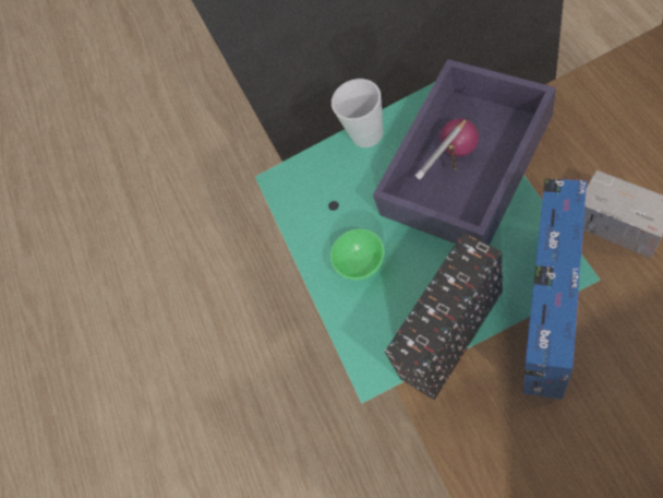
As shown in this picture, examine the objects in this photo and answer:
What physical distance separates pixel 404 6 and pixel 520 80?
37.4 centimetres

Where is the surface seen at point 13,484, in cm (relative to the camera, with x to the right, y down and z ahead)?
(-88.0, 65.1, 184.6)

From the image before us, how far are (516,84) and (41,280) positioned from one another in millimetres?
1612

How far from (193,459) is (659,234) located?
4.209 feet

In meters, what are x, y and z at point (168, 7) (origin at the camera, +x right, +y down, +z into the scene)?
(-0.607, -0.901, 2.514)

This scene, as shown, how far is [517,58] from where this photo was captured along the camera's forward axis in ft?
5.603

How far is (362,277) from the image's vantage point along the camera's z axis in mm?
1110

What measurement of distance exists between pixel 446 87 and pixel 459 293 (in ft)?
1.515

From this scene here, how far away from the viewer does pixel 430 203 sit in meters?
1.178

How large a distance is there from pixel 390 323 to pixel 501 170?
335 mm

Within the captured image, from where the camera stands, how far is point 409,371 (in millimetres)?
937

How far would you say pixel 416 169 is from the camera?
3.982 ft

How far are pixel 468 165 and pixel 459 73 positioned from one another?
16.9cm

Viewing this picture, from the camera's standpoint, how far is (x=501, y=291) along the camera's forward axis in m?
1.066

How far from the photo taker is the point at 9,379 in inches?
78.47

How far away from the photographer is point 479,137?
1.211 meters

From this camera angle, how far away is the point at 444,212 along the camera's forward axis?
1164 millimetres

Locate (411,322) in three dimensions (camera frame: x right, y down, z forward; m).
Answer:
(0.112, 0.103, 0.929)
